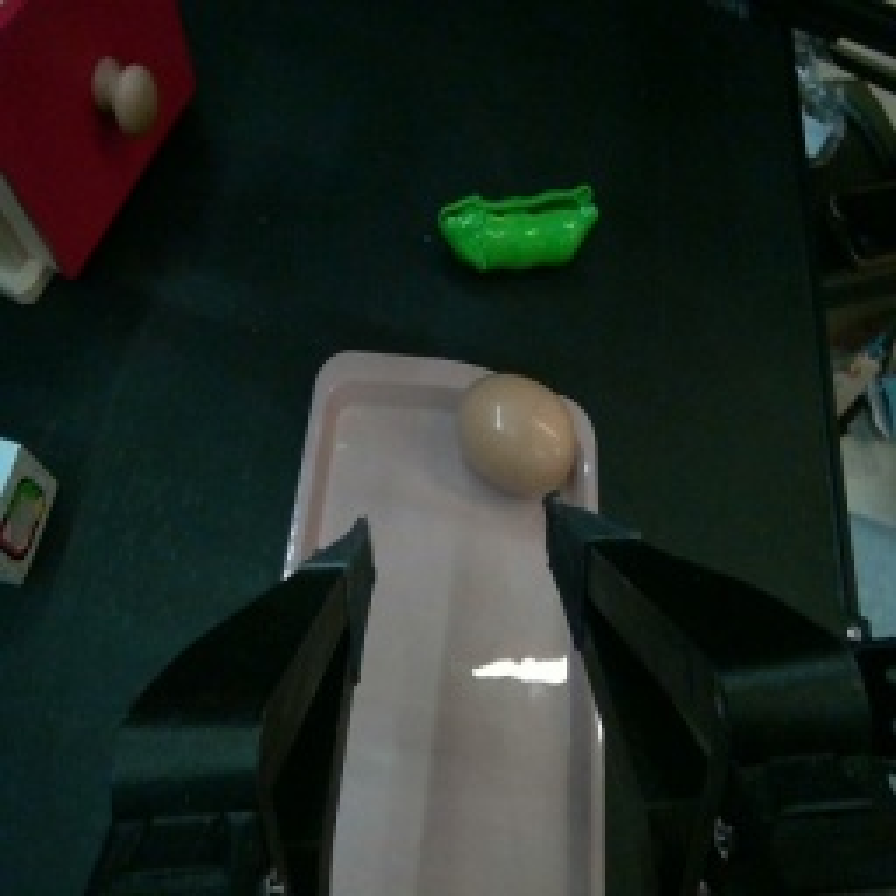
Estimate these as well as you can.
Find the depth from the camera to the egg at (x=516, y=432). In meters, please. Depth: 0.259 m.
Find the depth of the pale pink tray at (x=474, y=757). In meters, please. Depth: 0.245 m.
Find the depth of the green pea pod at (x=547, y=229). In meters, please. Depth: 0.317 m.
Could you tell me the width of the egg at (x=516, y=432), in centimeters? The egg at (x=516, y=432): about 5.4 cm.
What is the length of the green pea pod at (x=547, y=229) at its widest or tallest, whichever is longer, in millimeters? close to 87 mm
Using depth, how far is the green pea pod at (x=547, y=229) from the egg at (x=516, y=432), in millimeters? About 110 mm apart.
